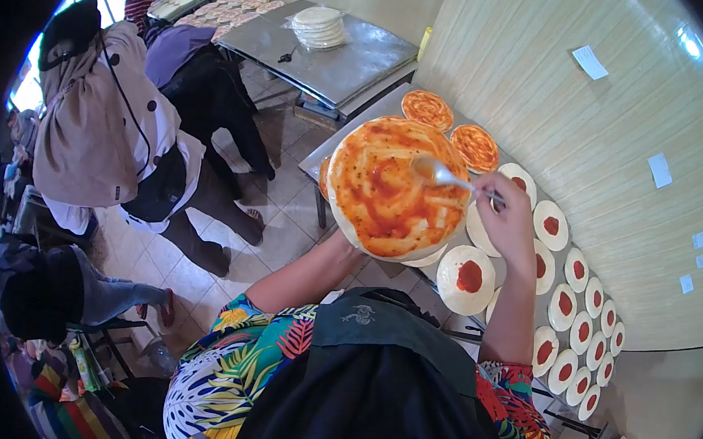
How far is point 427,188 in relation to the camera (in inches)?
13.08

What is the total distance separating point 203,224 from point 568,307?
78.30 inches

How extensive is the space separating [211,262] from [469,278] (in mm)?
1224

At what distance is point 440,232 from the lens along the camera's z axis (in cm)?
33.5

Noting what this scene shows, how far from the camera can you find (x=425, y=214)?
0.331 m

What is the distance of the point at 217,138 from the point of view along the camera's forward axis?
5.640 ft

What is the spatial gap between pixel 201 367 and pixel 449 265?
65.8cm

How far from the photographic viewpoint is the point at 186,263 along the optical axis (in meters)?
1.334

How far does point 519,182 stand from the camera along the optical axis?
0.787 meters

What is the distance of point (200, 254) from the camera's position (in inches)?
41.95

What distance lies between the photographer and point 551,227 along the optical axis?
736mm

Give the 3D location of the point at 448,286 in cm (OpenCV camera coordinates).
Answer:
(26.8, 18.5, 64.3)

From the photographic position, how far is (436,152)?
1.103 ft

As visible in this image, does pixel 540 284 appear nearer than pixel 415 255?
No

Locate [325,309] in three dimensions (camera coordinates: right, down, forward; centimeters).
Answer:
(-3.2, 10.7, 28.7)

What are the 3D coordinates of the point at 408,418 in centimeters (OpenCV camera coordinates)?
(4.5, 16.9, 16.1)

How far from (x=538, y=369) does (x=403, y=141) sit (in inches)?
38.07

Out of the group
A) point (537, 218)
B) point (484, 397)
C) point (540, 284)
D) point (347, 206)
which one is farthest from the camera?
point (537, 218)

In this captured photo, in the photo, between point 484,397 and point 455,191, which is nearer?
point 484,397

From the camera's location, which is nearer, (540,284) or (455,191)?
(455,191)

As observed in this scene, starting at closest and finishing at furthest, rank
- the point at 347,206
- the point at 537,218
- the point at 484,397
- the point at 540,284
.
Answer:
1. the point at 484,397
2. the point at 347,206
3. the point at 540,284
4. the point at 537,218

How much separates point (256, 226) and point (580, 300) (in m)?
1.634

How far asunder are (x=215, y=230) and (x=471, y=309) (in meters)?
1.482
